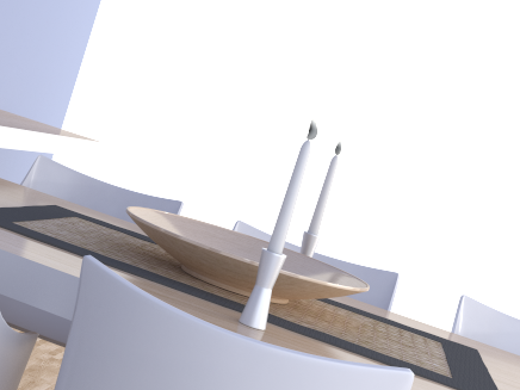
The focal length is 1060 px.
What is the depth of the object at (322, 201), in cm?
242.9
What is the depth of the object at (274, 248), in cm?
170.1
